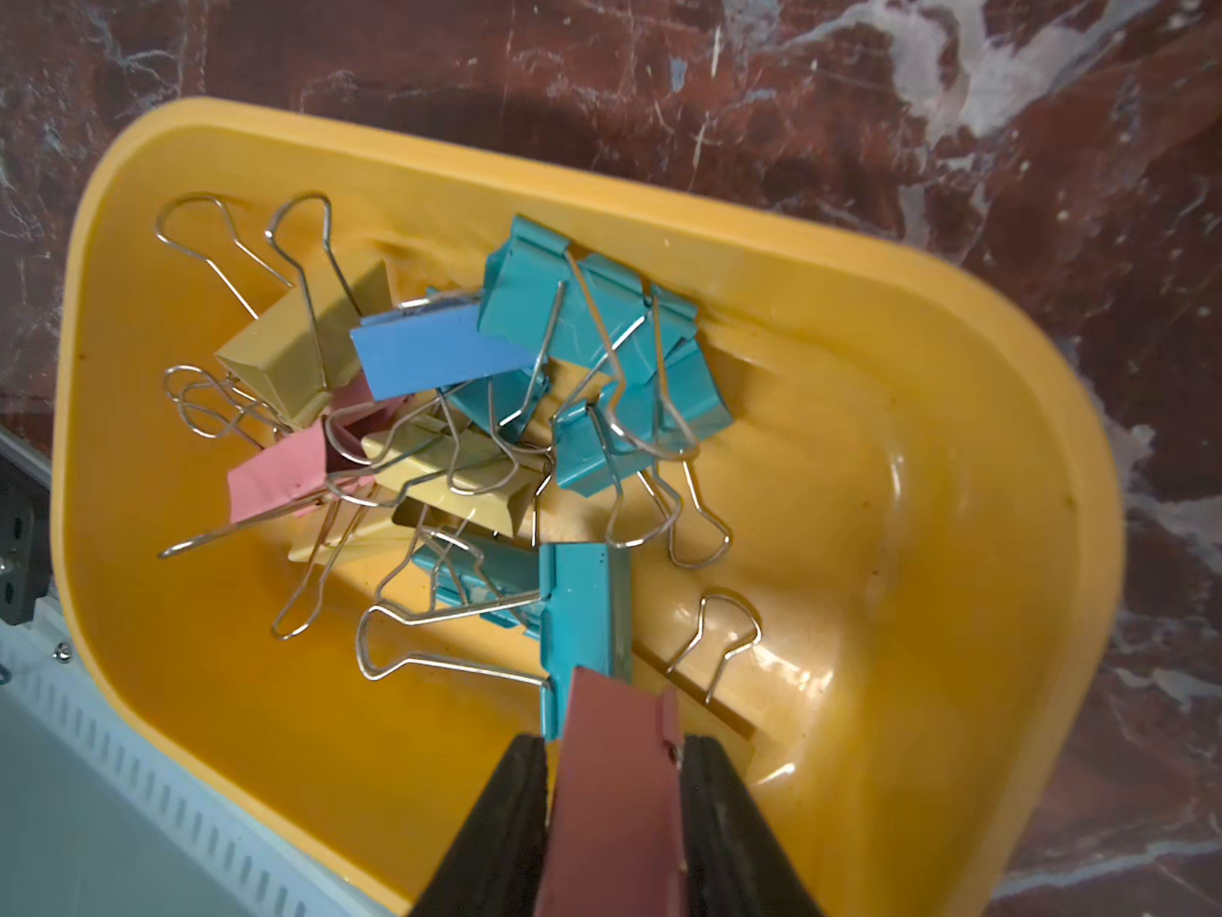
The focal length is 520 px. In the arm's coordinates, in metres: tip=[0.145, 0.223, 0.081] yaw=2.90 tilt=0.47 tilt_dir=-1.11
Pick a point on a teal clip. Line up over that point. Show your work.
Teal clip: pixel (584, 472)
Spot straight below the gripper: (613, 755)
Error right in the picture ~ -0.027 m
Error up in the picture ~ 0.042 m
Picture right, in the arm's axes = (cos(yaw), sin(yaw)) = (cos(2.90), sin(2.90)) = (-0.971, 0.239)
Picture up, in the arm's axes = (-sin(yaw), cos(yaw)) = (-0.239, -0.971)
Move = error right * picture right + error up * picture up = -0.027 * (-0.971, 0.239) + 0.042 * (-0.239, -0.971) = (0.016, -0.047) m
Target = tip + move = (0.145, 0.223) + (0.016, -0.047) = (0.161, 0.176) m
Length of the move = sqrt(0.016**2 + (-0.047)**2) = 0.050 m
Already lined up (within 0.02 m)? 0.050 >= 0.02, so no
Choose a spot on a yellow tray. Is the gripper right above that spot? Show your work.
Yellow tray: pixel (910, 482)
Spot straight below the gripper: (613, 755)
Error right in the picture ~ 0.060 m
Error up in the picture ~ 0.042 m
Picture right, in the arm's axes = (cos(yaw), sin(yaw)) = (cos(2.90), sin(2.90)) = (-0.971, 0.239)
Picture up, in the arm's axes = (-sin(yaw), cos(yaw)) = (-0.239, -0.971)
Move = error right * picture right + error up * picture up = 0.060 * (-0.971, 0.239) + 0.042 * (-0.239, -0.971) = (-0.068, -0.026) m
Target = tip + move = (0.145, 0.223) + (-0.068, -0.026) = (0.077, 0.197) m
Length of the move = sqrt((-0.068)**2 + (-0.026)**2) = 0.073 m
Lined up (within 0.02 m)? 0.073 >= 0.02, so no
